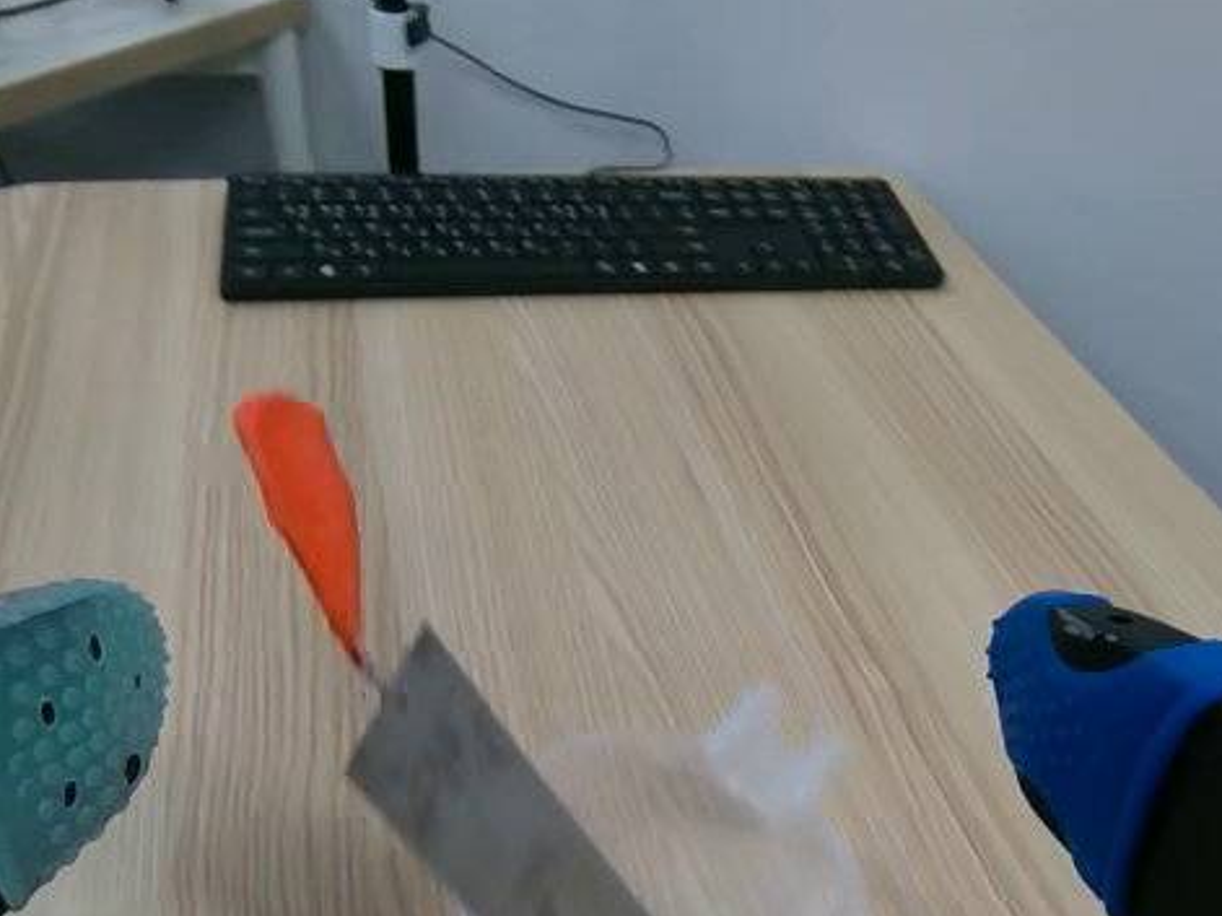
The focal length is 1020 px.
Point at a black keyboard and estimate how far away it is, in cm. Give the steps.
Pixel: (307, 234)
Endpoints: (224, 237), (919, 237)
Apparent size = 919 - 224 = 695 px
Actual size ≈ 40.6 cm
Depth = focal length · actual size / apparent size = 1020 · 40.6 / 695 = 59.6 cm
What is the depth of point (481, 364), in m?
0.512
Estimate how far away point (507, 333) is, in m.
0.534
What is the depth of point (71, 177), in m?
0.819
